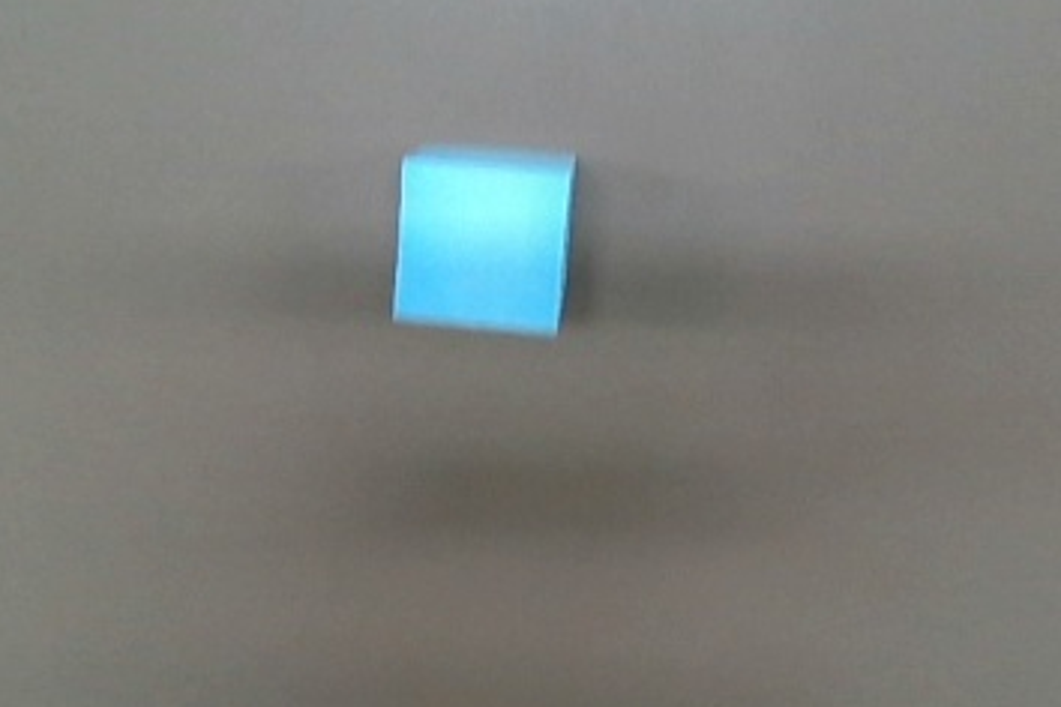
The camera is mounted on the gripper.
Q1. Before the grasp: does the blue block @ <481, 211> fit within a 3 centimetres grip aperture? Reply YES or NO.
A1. NO

